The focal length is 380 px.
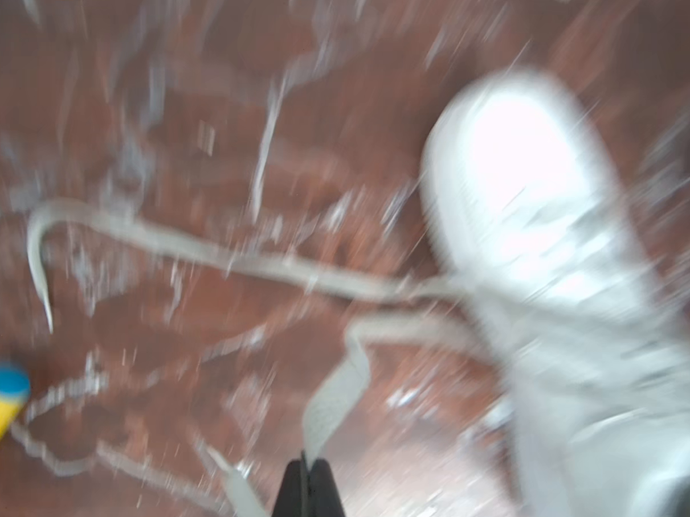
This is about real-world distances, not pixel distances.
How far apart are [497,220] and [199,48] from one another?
0.713ft

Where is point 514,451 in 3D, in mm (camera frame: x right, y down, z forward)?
(112, 121, 267)

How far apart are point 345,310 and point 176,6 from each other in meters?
0.225

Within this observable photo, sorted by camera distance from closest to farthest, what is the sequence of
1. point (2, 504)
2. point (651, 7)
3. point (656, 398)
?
point (656, 398) < point (2, 504) < point (651, 7)

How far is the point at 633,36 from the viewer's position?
304 millimetres

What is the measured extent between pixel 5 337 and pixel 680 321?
45.8 cm

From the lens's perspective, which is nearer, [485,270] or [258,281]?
[485,270]

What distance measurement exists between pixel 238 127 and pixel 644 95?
0.962 feet

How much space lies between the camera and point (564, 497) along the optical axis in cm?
20.3

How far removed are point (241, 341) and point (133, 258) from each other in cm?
8.7

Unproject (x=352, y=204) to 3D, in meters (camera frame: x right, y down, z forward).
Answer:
(0.004, -0.034, 0.264)

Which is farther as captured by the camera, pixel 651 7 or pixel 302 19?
pixel 651 7

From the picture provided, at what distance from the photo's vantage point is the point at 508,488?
0.269m

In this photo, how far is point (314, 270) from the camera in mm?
258

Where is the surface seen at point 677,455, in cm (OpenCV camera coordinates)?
(13.3, 7.4, 16.7)

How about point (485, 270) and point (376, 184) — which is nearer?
point (485, 270)

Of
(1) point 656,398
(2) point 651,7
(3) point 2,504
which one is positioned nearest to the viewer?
(1) point 656,398

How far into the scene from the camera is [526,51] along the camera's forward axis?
0.291 m

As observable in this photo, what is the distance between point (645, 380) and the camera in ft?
0.580

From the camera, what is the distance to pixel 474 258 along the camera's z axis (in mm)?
229

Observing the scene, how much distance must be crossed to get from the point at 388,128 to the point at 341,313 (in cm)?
12.4

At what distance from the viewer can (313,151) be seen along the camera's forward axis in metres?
0.262

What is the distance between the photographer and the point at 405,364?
0.263m
